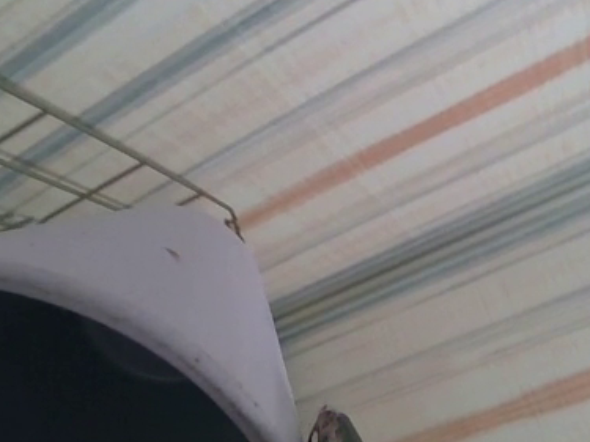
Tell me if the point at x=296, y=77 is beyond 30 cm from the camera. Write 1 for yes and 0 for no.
1
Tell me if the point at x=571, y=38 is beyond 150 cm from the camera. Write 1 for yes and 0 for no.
0
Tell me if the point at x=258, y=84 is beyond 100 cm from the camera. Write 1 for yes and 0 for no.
0
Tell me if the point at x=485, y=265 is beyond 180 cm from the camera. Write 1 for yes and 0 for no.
0
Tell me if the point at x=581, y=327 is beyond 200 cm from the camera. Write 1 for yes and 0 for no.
0
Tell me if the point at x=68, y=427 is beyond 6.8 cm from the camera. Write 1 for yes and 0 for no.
1
